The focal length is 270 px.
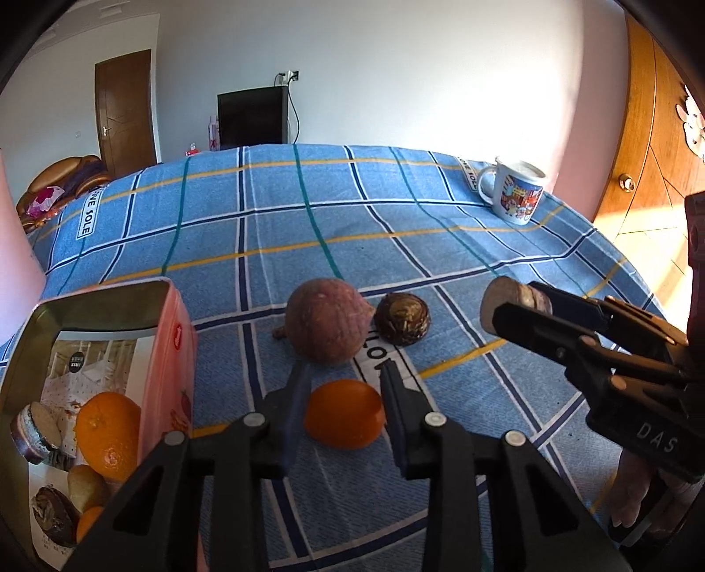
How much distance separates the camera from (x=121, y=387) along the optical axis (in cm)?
12.2

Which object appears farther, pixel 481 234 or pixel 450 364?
pixel 481 234

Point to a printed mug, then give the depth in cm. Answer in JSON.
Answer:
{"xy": [516, 192], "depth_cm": 33.3}

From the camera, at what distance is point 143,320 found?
150mm

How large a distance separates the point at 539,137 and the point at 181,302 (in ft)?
4.042

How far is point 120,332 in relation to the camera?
0.493ft

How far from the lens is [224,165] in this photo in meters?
0.299

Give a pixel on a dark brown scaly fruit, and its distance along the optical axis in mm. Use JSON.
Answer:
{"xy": [403, 319], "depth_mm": 165}

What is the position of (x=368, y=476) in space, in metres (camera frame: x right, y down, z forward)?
(0.011, 0.085, 0.111)

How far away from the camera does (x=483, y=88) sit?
734 millimetres

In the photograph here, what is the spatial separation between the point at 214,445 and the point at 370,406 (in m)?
0.069

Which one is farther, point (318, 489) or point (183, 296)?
point (183, 296)

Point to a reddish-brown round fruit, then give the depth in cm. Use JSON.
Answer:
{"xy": [326, 321], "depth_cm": 13.3}

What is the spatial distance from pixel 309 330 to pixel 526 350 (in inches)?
6.62

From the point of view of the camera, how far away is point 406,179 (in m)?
0.368

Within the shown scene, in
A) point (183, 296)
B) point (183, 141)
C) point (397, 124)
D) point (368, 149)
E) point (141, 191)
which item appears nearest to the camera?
point (183, 296)

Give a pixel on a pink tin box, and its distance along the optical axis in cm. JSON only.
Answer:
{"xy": [168, 352], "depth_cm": 11.0}

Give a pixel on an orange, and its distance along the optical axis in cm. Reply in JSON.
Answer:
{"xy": [344, 414], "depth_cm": 10.9}

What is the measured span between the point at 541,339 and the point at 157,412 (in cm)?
16.5

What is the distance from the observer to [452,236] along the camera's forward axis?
11.56 inches

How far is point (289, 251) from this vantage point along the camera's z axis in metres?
0.243

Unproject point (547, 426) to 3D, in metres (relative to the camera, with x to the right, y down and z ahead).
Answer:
(0.135, 0.084, 0.128)

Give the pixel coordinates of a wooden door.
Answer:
(635,132)
